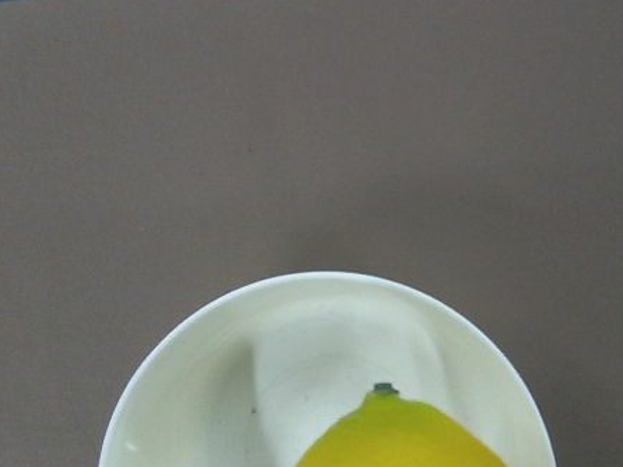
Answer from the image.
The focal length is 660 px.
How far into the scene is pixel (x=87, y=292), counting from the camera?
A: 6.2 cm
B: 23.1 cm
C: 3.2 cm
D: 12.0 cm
B: 23.1 cm
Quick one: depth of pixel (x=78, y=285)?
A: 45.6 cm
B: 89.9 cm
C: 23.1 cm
C: 23.1 cm
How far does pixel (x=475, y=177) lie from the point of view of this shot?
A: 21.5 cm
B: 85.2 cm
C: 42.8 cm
A: 21.5 cm
